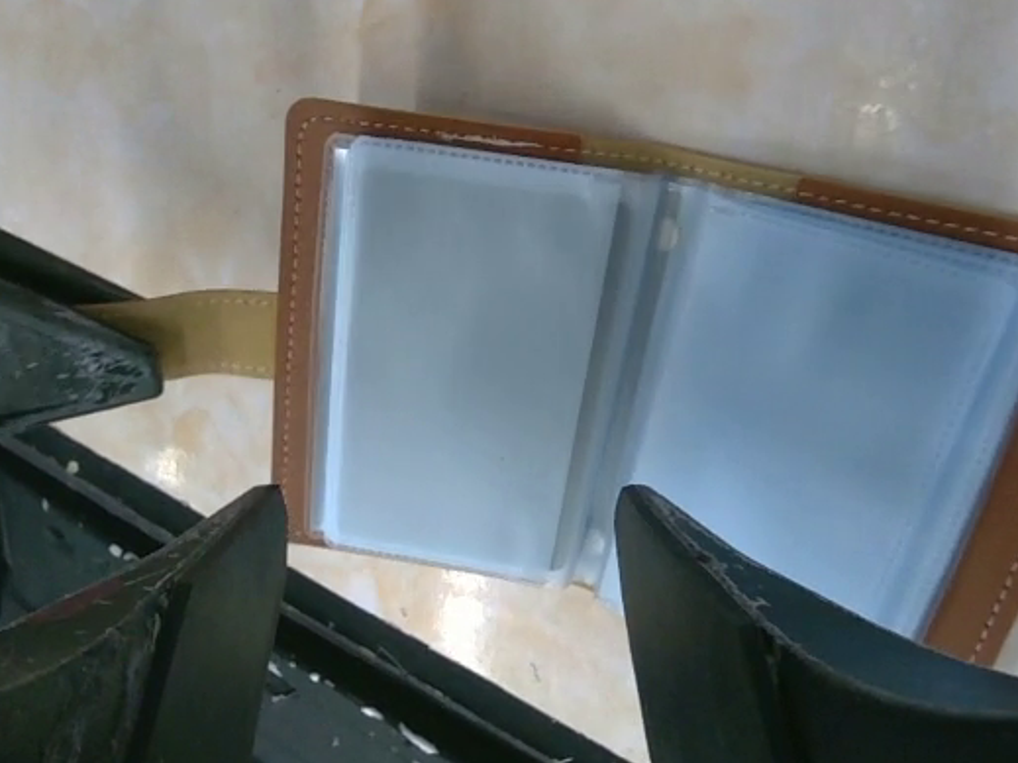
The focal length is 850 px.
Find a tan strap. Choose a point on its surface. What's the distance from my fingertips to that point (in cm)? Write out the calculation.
Where the fingertips would meet: pixel (450, 501), depth ≈ 14.9 cm
Tan strap: pixel (210, 328), depth ≈ 18.1 cm
Ahead = object depth - fingertip depth = 18.1 - 14.9 = 3.2 cm
Right of the fingertips ≈ -5.2 cm
Down from the fingertips ≈ -3.2 cm
Total distance = √(ahead² + right² + down²) = √(3.2² + (-5.2)² + (-3.2)²) = 6.9 cm
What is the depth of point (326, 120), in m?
0.17
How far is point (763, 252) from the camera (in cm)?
15.4
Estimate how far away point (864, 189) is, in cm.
14.8
